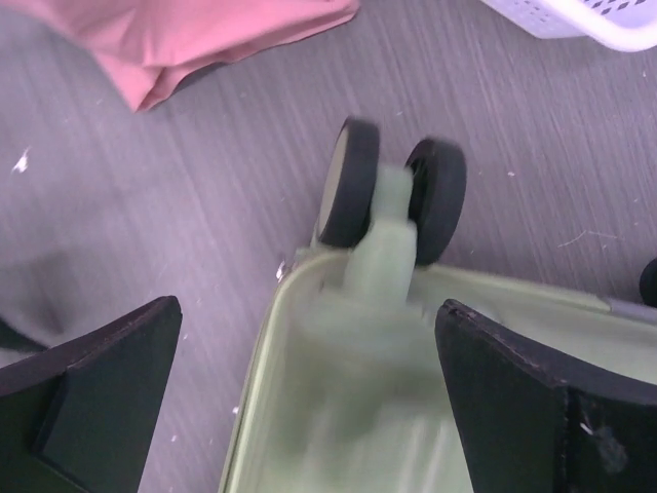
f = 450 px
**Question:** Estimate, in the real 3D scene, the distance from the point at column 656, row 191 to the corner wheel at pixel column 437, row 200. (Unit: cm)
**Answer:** 35.5

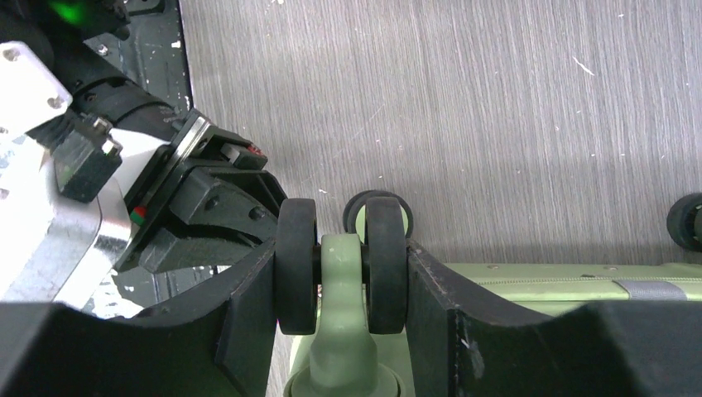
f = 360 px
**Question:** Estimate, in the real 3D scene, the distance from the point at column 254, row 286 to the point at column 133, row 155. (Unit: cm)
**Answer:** 9.1

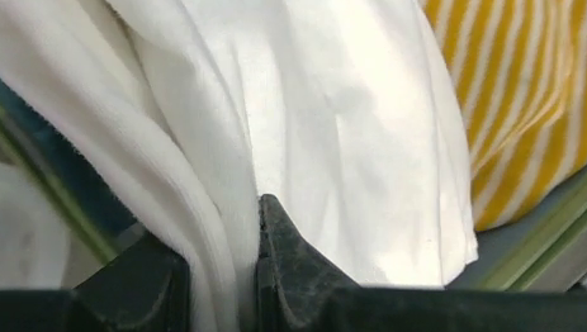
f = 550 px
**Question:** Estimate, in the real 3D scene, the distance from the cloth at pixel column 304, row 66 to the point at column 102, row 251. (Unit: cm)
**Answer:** 11.7

